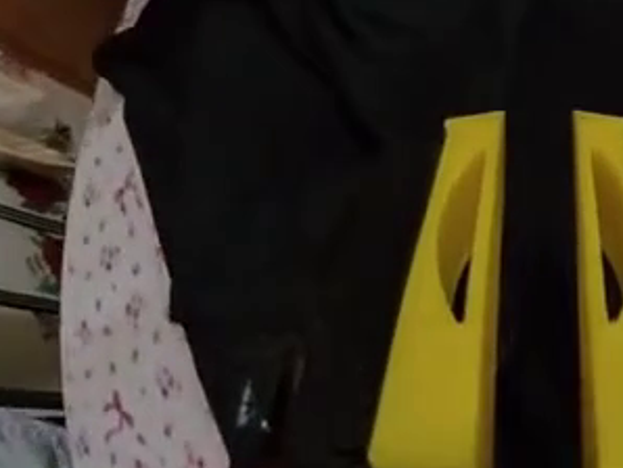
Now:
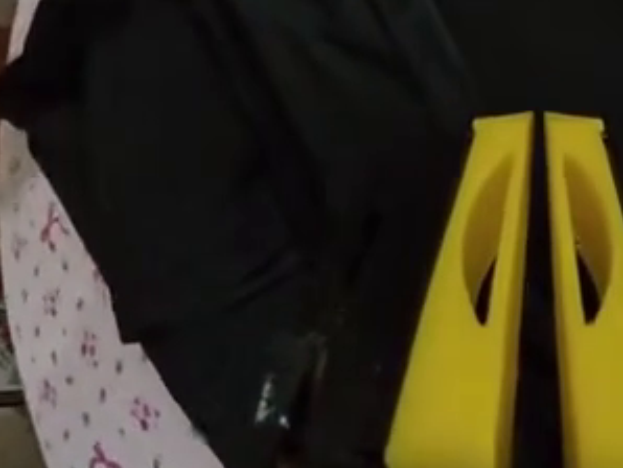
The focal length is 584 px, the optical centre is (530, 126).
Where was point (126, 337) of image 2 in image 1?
[172, 316]
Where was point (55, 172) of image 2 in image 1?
[142, 145]
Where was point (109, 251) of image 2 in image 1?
[175, 234]
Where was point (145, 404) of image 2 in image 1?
[171, 375]
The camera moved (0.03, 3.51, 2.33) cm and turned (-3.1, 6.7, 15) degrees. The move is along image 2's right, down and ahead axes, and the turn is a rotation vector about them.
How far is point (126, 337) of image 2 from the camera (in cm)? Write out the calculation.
Same point in image 1: (172, 316)
Lens distortion: too large to triangulate
Depth ≈ 20.2 cm
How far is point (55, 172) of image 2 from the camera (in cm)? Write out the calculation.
Same point in image 1: (142, 145)
Lens distortion: too large to triangulate
Depth ≈ 24.9 cm
